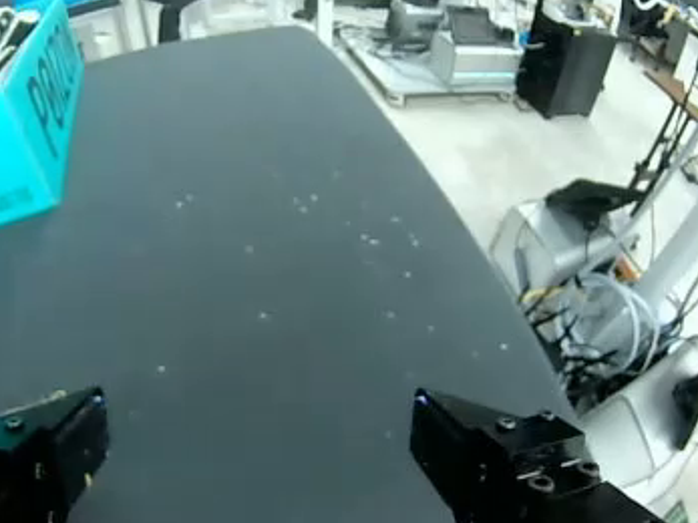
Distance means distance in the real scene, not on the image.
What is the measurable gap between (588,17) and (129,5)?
7.026 ft

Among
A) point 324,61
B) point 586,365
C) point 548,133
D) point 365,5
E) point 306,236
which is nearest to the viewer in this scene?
point 306,236

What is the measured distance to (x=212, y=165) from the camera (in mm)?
433

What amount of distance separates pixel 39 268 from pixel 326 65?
0.495 metres

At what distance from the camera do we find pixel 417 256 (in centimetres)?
38.0

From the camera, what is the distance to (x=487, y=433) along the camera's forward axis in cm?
8.0

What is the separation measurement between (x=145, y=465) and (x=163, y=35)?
4.359 ft

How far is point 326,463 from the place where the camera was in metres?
0.262

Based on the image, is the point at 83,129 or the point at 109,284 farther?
the point at 83,129

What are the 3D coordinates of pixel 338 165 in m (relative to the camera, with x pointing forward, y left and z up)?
(0.450, 0.009, 0.102)

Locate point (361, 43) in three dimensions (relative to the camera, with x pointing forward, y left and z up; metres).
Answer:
(2.167, -0.115, 1.208)

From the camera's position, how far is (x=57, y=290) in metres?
0.315

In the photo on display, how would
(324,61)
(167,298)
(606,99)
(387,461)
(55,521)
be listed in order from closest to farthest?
(55,521), (387,461), (167,298), (324,61), (606,99)

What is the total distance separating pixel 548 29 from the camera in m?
1.739

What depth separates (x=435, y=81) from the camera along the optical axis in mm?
1932

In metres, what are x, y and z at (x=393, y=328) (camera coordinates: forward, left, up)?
(0.332, -0.036, -0.052)

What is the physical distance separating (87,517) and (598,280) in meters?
1.072

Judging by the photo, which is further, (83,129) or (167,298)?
(83,129)

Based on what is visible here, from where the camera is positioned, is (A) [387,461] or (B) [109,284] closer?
(A) [387,461]

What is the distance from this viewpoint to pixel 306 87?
55.6 cm

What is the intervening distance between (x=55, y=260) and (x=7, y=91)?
171 mm

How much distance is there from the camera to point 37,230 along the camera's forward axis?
354 millimetres

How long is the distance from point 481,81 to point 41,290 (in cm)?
209.0
